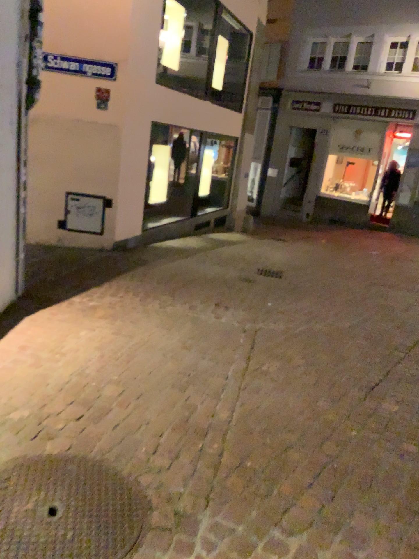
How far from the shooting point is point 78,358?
3.11 meters

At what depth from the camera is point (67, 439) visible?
220cm

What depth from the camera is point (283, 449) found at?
232cm

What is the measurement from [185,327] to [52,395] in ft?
5.34

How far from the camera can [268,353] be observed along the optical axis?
3648 mm

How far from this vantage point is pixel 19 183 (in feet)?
12.5

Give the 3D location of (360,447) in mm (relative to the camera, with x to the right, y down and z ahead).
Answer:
(774, 891, 2385)

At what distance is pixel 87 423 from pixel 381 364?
2.28 meters

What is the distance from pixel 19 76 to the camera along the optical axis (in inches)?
139

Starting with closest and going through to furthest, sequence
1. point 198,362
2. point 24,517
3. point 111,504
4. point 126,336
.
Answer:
point 24,517, point 111,504, point 198,362, point 126,336

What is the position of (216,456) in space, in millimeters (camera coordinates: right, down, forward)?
(35, 870, 2219)

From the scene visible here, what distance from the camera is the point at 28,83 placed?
3.65 metres

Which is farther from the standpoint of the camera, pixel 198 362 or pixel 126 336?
pixel 126 336

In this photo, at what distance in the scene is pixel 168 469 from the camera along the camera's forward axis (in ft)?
6.84

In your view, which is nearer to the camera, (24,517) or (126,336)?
(24,517)

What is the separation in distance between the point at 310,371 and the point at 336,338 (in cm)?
86

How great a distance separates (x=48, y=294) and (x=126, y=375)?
1.85m

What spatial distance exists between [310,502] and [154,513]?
0.64 m

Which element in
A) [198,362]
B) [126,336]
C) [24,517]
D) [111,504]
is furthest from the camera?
[126,336]

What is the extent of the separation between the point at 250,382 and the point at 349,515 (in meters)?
1.28

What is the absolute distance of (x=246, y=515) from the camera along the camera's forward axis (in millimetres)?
1842

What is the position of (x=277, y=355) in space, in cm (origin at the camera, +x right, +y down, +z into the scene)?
(53, 64, 362)
